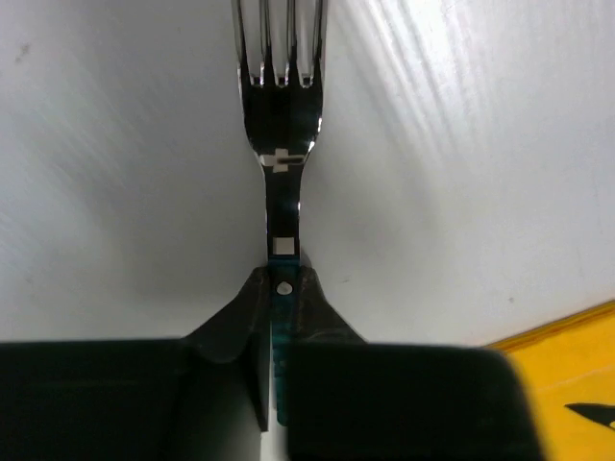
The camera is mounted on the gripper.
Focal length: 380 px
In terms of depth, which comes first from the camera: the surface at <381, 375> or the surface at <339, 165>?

Closer: the surface at <381, 375>

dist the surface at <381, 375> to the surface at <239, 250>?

About 11.4 centimetres apart.

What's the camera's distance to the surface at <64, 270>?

The surface at <64, 270> sits about 14.5 centimetres away.

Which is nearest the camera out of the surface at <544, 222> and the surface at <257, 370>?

The surface at <257, 370> is in front.

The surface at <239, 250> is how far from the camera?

Estimated at 14.2 centimetres.

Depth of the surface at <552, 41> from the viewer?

That's 10.5 centimetres.

